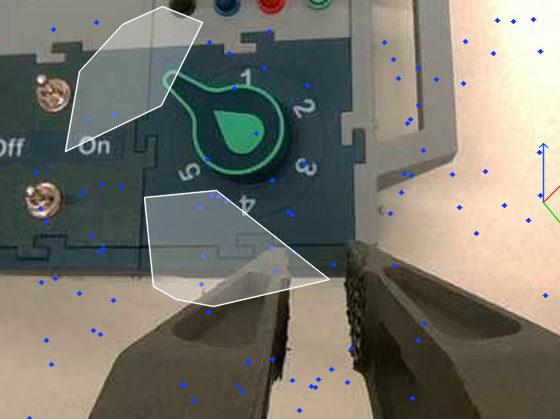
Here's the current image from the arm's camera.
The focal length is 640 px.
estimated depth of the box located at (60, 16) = 0.326 meters.
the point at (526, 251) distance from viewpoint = 0.360 meters.
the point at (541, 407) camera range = 0.074 meters.
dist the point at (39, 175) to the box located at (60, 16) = 0.086 meters.
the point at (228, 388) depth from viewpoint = 0.077 meters.
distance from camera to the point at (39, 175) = 0.313 meters.
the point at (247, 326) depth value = 0.095 meters.
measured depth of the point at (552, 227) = 0.361 meters.
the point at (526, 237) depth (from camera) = 0.361 meters.
